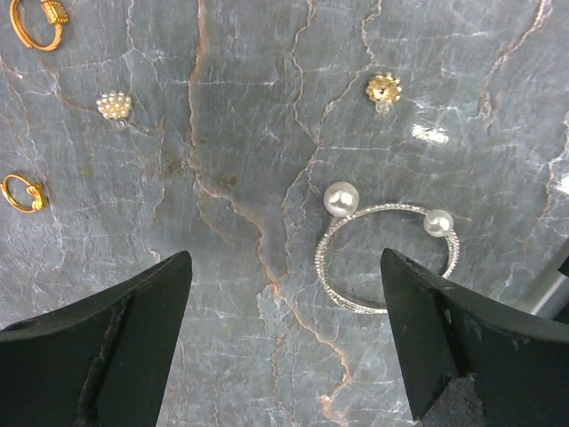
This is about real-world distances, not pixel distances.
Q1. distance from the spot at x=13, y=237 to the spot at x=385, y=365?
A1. about 228 mm

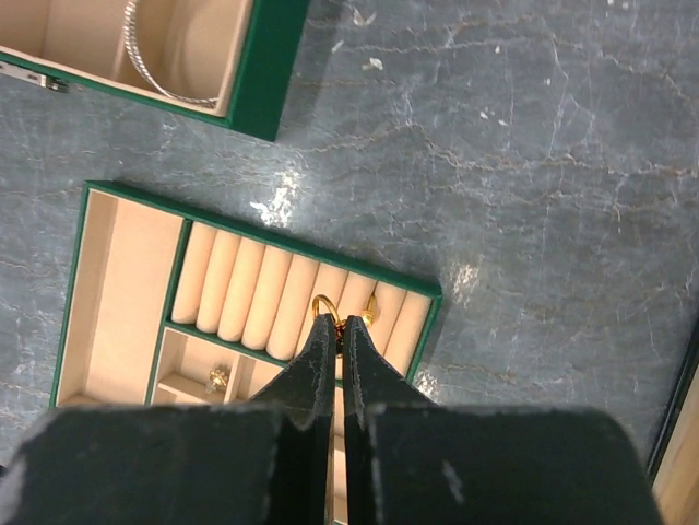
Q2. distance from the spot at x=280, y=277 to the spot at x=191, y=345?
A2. about 81 mm

